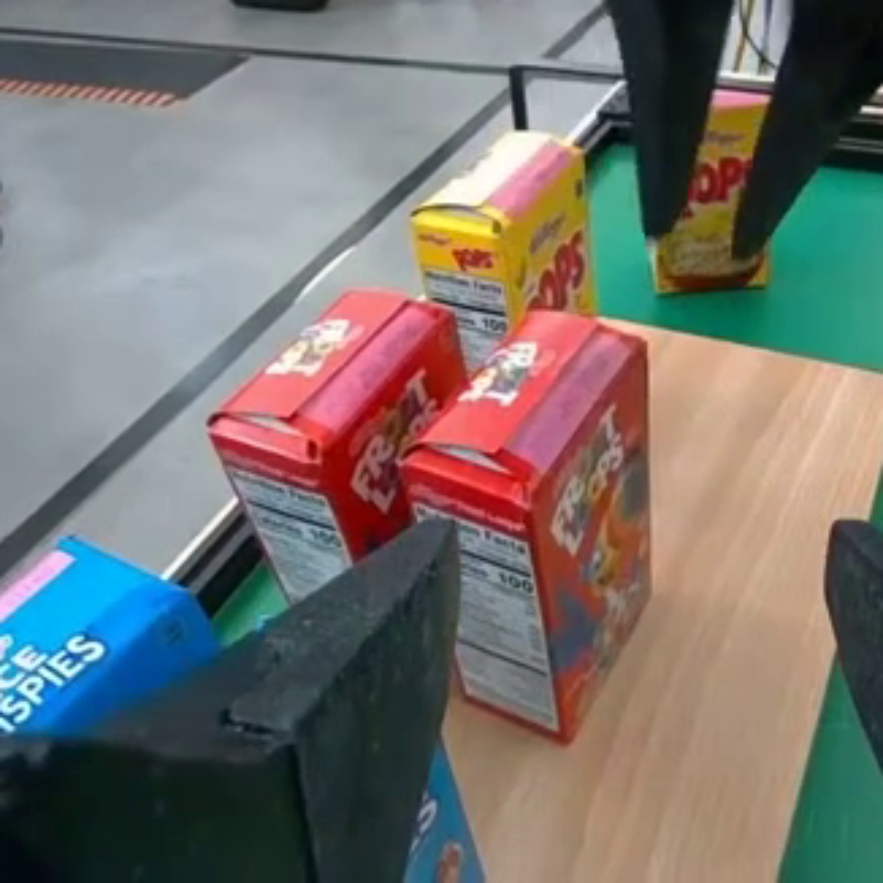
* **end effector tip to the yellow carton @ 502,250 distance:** 224 millimetres.
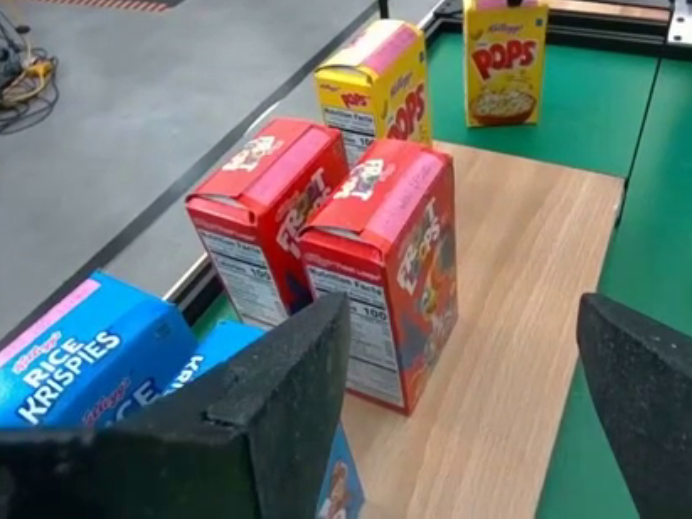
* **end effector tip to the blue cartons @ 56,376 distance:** 144 millimetres.
